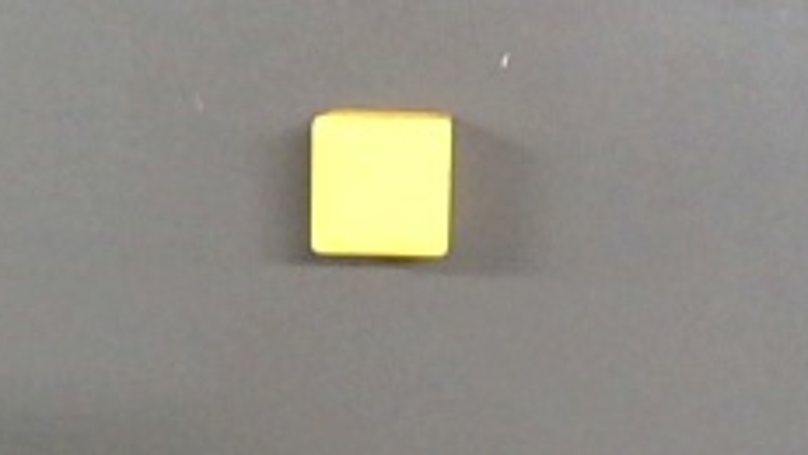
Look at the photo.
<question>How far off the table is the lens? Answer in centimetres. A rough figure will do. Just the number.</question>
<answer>54</answer>
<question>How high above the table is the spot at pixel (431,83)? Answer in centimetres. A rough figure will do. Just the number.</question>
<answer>0</answer>
